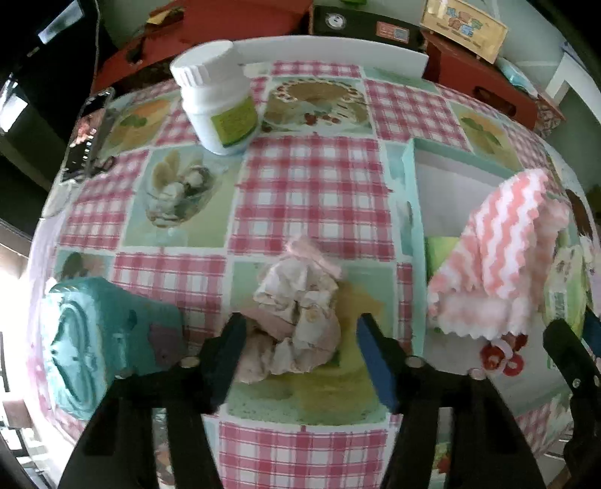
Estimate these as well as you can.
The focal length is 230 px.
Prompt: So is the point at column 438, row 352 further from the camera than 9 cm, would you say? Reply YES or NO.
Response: YES

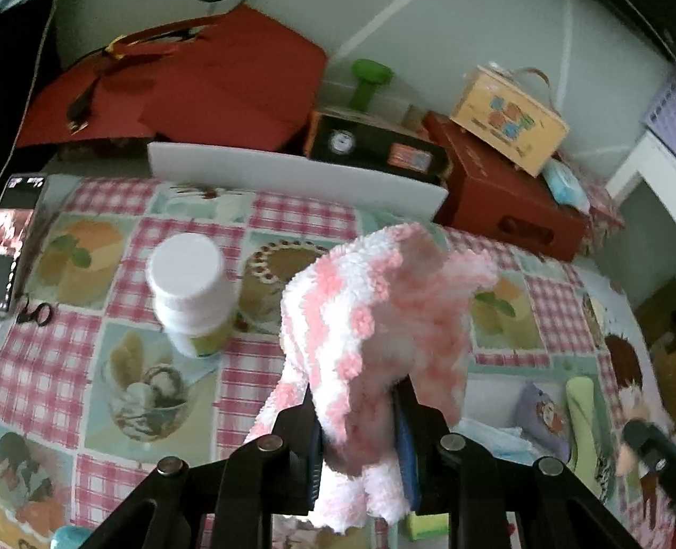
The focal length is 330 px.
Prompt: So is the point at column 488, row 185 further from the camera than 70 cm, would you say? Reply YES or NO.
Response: NO

